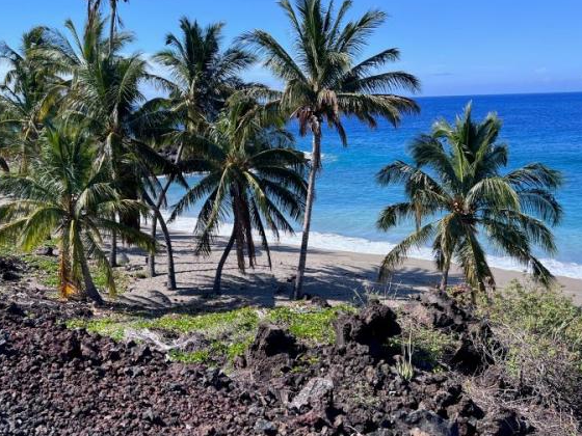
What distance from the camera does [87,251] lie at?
15.3 meters

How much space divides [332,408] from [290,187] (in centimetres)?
1144

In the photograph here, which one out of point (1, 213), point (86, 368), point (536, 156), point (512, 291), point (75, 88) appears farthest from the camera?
point (536, 156)

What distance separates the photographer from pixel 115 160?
16995mm

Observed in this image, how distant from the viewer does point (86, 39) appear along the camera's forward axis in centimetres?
1803

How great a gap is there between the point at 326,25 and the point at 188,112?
20.1 ft

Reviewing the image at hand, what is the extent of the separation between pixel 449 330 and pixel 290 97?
761 cm

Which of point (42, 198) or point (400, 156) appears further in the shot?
point (400, 156)

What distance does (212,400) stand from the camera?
8032mm

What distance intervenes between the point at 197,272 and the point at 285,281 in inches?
143

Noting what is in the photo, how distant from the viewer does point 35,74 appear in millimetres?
27054

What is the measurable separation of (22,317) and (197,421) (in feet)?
20.7

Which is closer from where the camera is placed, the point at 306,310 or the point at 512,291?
the point at 512,291

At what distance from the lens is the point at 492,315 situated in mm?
11359

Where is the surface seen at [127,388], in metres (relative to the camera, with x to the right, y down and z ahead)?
(-2.27, 2.37, 8.17)

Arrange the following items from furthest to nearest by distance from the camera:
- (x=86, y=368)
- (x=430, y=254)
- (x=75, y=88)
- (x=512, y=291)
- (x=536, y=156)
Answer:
(x=536, y=156) → (x=430, y=254) → (x=75, y=88) → (x=512, y=291) → (x=86, y=368)

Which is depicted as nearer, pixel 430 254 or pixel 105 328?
pixel 105 328

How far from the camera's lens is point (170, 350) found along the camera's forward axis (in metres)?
10.4

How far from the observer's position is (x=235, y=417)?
7.53 m

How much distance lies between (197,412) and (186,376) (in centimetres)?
117

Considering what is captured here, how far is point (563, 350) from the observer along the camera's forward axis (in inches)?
384

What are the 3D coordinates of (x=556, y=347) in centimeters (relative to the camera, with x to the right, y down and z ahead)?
(424, 207, 984)

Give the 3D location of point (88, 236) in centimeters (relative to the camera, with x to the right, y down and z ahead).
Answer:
(-525, 47, 1511)
